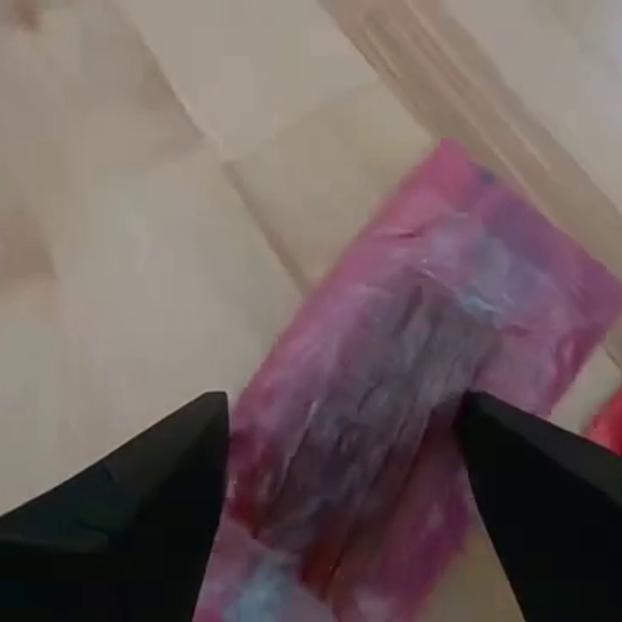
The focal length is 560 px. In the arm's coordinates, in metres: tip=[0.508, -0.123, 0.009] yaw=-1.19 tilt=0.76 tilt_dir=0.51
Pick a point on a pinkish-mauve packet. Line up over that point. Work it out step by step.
Pinkish-mauve packet: pixel (465, 301)
Where the gripper would land: (359, 418)
Error right in the image ≈ 0.024 m
Error up in the image ≈ 0.024 m
Image right, in the arm's axes = (cos(yaw), sin(yaw)) = (cos(-1.19), sin(-1.19)) = (0.372, -0.928)
Image up, in the arm's axes = (-sin(yaw), cos(yaw)) = (0.928, 0.372)
Move = error right × image right + error up × image up = 0.024 × (0.372, -0.928) + 0.024 × (0.928, 0.372) = (0.031, -0.013) m
Target = tip + move = (0.508, -0.123) + (0.031, -0.013) = (0.539, -0.136) m
Distance to move = √(0.031² + (-0.013)²) = 0.034 m
Lined up before moving (within 0.02 m)? 0.034 ≥ 0.02, so no
